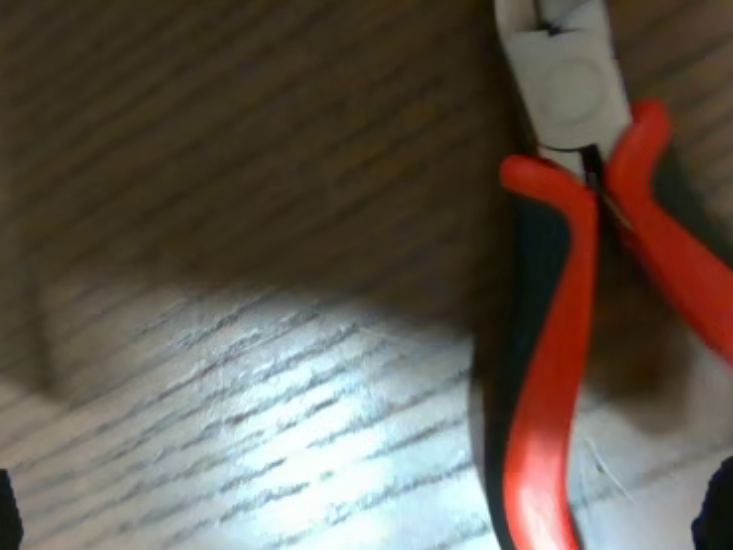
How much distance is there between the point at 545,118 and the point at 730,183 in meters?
0.033

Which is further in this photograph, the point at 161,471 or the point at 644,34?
the point at 161,471

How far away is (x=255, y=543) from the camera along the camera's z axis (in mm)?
118

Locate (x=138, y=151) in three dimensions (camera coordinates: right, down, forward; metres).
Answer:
(-0.035, -0.019, 0.097)

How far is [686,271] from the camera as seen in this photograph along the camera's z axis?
9.1 centimetres

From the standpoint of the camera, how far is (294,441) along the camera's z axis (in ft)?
0.365

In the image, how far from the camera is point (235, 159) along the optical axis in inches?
3.83

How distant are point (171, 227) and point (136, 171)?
1.0 cm

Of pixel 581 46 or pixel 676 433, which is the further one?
pixel 676 433

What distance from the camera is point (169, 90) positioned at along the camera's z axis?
94mm

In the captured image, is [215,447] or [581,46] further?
[215,447]

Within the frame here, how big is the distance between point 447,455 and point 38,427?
0.073m

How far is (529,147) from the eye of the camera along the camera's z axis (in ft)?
0.306

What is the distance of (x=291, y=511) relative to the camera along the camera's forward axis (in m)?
0.115

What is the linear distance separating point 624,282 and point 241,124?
0.209 feet

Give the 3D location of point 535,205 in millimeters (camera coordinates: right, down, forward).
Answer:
(23, -9, 90)

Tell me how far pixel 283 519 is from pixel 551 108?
8.2 cm

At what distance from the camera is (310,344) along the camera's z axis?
106 millimetres

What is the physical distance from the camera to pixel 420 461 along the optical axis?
112 millimetres

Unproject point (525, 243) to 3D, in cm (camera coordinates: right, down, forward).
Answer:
(2.2, -0.4, 9.4)
